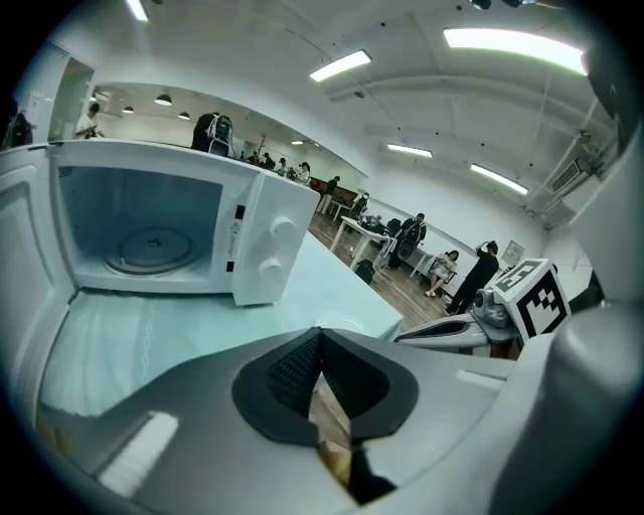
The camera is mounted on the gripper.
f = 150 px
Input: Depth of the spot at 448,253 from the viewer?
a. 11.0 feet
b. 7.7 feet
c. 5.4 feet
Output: a
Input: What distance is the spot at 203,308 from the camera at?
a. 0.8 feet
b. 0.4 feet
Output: a
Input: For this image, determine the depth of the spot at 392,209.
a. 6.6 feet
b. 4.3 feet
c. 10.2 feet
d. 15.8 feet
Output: d
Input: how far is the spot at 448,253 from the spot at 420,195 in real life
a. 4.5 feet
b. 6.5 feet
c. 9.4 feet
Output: b
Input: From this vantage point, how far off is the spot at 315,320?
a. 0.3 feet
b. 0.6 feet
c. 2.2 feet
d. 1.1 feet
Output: d
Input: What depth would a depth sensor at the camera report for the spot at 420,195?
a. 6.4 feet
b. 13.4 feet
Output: b
